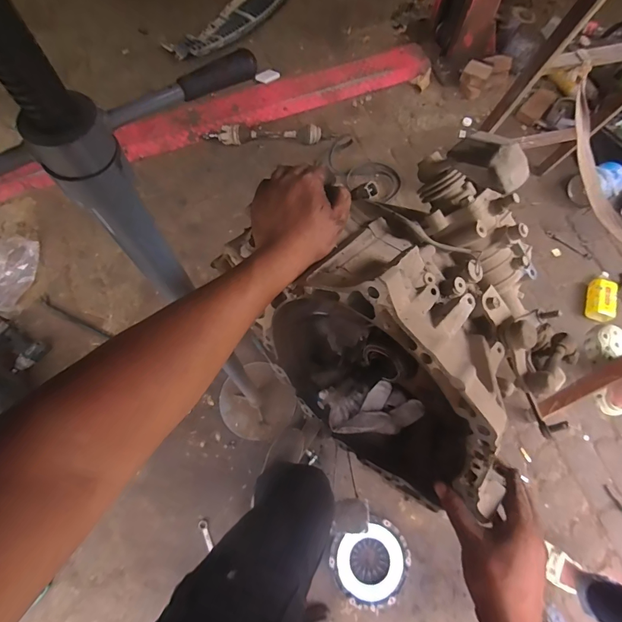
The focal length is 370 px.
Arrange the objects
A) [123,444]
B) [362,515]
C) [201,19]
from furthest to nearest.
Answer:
[201,19] → [362,515] → [123,444]

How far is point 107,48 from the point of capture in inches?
78.44

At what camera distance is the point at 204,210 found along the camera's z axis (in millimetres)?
1697

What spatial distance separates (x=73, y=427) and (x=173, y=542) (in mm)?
1214

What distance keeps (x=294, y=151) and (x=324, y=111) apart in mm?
299

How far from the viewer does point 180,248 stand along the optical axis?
5.647 feet

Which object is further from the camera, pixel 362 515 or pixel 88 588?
pixel 88 588

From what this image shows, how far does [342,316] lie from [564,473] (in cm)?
129.3

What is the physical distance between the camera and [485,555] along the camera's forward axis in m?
0.37

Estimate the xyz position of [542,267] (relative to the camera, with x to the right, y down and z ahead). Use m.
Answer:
(0.967, -0.180, 1.541)

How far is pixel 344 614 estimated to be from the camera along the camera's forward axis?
3.780 ft

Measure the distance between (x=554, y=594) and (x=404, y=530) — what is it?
0.52 m

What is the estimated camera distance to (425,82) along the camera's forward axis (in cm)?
185.4

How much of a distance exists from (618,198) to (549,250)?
1.223 feet

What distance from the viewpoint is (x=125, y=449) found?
26.0 centimetres

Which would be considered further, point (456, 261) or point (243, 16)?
point (243, 16)

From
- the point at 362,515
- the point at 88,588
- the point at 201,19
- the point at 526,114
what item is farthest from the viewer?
the point at 201,19

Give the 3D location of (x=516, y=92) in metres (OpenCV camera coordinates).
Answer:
(0.620, -0.661, 1.113)

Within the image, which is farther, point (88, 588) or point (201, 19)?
point (201, 19)

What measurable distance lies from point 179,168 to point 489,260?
1.70m

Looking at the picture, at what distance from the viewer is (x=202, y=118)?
1.83 m

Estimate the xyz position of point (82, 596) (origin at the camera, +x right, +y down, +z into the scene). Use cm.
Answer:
(-71.4, 89.2, 115.3)

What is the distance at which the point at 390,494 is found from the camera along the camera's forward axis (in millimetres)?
1298
